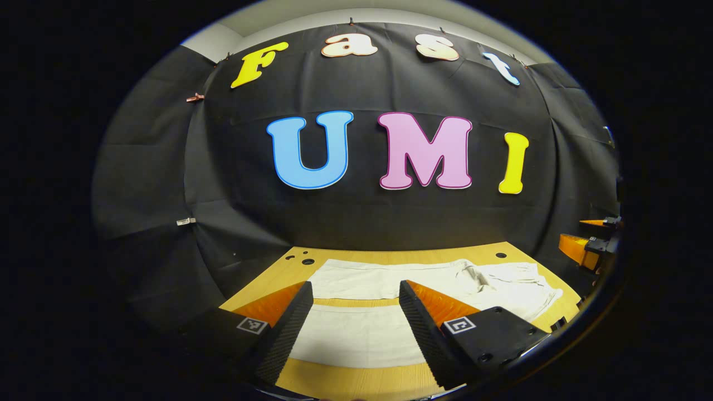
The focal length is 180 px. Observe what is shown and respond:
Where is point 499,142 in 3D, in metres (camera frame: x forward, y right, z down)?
(0.495, 0.572, -0.282)

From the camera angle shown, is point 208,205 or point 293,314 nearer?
point 293,314

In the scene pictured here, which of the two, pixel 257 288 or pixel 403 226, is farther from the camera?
pixel 403 226

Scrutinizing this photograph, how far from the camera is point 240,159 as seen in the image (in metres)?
0.625

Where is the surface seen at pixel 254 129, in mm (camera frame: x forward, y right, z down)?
(579, -413, -350)

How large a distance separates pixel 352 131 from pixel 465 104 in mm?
451

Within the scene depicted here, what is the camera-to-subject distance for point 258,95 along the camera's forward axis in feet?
1.737

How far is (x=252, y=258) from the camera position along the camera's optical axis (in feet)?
2.398

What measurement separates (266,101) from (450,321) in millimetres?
836

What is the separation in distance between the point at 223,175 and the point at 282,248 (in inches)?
19.32

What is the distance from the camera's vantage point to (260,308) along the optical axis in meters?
0.089

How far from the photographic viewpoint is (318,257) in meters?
0.728

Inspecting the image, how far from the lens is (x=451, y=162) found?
555mm

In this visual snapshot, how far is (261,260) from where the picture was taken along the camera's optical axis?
75.0 cm

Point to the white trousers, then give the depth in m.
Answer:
(384, 281), 0.531 m

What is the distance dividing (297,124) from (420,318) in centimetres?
68.0

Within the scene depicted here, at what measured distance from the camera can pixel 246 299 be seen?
41.2 centimetres

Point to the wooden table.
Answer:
(356, 384)

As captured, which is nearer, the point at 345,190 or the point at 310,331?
the point at 310,331
